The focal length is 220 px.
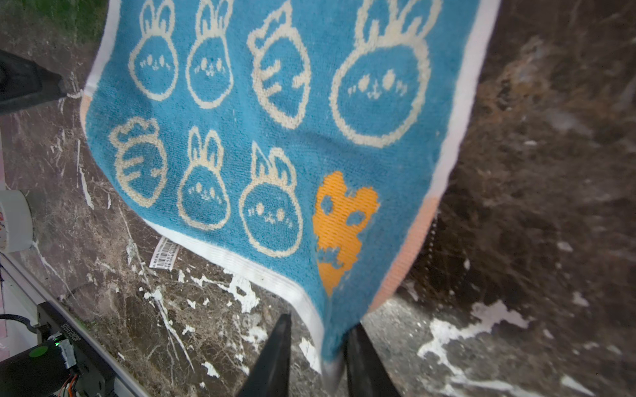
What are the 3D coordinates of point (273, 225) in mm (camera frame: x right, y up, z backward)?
(-27, -16, -141)

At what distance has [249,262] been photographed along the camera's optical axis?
152mm

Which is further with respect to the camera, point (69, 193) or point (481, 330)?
point (69, 193)

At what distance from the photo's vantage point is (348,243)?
111mm

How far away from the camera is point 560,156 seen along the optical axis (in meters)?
0.088

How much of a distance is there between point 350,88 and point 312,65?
2.5 cm

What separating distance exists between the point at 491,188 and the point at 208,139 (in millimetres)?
166

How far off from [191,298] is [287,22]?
8.27 inches

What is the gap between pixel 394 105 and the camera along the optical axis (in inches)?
4.13

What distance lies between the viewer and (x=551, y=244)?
92mm

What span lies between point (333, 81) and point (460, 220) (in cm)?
8.9

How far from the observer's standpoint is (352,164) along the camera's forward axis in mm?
115

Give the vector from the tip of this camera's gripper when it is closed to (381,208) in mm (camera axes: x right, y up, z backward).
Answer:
(33, 46, -14)

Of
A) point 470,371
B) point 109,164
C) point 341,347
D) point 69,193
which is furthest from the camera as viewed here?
point 69,193

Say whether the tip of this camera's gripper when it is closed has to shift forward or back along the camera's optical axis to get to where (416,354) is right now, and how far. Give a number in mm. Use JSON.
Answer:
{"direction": "forward", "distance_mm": 24}

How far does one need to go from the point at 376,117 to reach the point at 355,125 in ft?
0.034

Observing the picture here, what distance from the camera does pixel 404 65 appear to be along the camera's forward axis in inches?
3.98

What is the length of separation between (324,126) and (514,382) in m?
0.145

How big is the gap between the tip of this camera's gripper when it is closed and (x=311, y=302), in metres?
0.040

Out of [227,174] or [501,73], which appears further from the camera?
[227,174]

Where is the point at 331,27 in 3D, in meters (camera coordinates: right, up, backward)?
(0.008, 0.081, -0.112)

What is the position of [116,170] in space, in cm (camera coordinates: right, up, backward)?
(-16.2, 2.1, -18.1)

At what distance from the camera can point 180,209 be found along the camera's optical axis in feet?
0.554

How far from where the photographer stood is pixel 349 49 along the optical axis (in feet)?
0.361

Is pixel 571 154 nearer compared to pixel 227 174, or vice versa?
pixel 571 154

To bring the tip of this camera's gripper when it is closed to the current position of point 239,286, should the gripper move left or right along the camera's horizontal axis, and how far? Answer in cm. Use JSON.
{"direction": "left", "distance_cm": 5.7}

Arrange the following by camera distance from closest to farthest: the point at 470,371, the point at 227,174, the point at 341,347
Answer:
the point at 341,347
the point at 470,371
the point at 227,174
